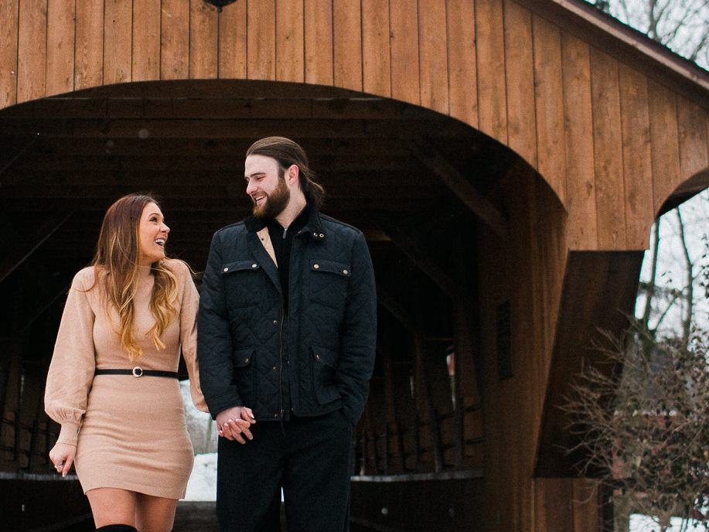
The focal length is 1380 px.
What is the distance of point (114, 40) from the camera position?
8094 millimetres

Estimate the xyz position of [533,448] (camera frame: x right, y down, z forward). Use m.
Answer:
(1.20, 1.24, 9.50)

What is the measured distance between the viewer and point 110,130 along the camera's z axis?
10.1 m

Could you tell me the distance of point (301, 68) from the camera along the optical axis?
26.8 feet

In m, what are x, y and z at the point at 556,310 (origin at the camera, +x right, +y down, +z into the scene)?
(1.23, 0.27, 8.67)

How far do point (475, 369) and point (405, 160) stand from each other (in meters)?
1.88

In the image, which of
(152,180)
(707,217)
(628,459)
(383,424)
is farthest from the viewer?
(707,217)

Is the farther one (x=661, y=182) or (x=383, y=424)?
(x=383, y=424)

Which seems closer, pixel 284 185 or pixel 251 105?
pixel 284 185

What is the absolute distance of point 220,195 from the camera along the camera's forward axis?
41.1 feet

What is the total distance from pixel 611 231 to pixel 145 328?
4.97 meters

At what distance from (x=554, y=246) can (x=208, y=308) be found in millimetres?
5151

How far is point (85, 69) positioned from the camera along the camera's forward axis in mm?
8077

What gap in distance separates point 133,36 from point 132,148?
284 cm

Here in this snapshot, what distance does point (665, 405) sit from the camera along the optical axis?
801 centimetres

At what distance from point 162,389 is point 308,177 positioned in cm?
75

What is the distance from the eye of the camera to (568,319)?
865 centimetres

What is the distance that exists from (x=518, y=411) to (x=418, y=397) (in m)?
4.58

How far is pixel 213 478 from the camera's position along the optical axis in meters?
43.2

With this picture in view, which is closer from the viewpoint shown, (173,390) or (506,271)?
(173,390)

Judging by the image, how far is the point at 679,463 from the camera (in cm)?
773

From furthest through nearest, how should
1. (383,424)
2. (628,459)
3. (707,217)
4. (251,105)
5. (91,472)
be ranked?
(707,217) > (383,424) > (251,105) > (628,459) > (91,472)

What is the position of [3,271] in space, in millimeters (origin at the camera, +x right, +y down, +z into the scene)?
(-2961, 48, 11481)
